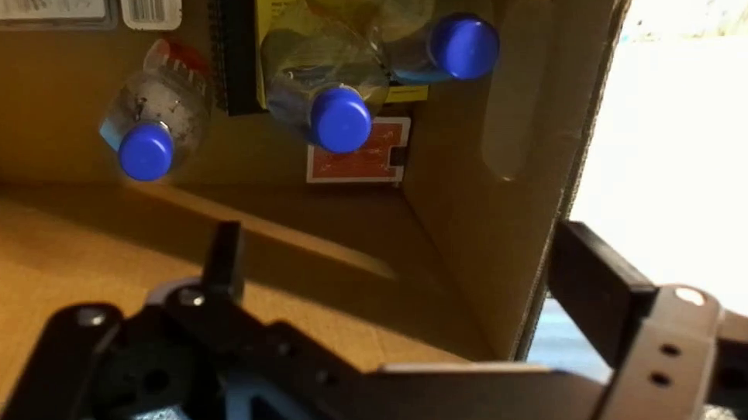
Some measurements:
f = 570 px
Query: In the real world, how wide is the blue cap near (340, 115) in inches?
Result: approx. 1.2 inches
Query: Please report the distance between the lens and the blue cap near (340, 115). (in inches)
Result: approx. 11.2 inches
